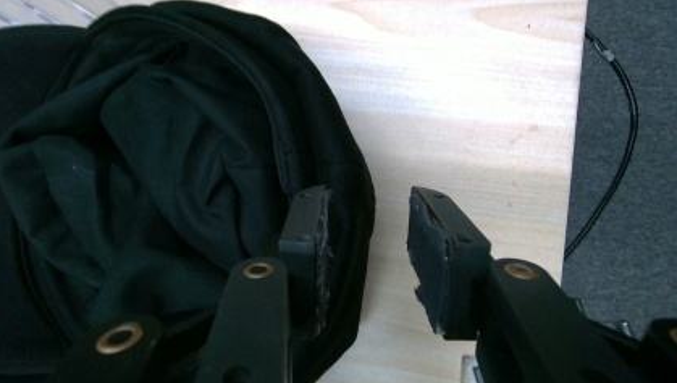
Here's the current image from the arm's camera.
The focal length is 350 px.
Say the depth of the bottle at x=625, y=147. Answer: This photo doesn't show any bottle.
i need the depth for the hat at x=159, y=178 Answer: 17.7 cm
